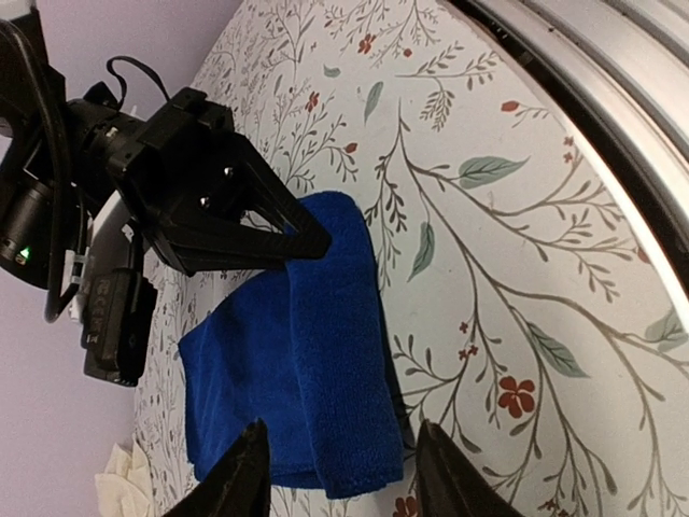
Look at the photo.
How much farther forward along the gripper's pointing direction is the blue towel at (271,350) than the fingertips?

11.4 cm

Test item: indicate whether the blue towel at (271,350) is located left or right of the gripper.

Left

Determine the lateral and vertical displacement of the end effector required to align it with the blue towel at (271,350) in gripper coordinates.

4.5 cm to the left / 6.4 cm down

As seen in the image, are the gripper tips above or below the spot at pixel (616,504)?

Above

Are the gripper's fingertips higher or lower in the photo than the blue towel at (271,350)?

Lower

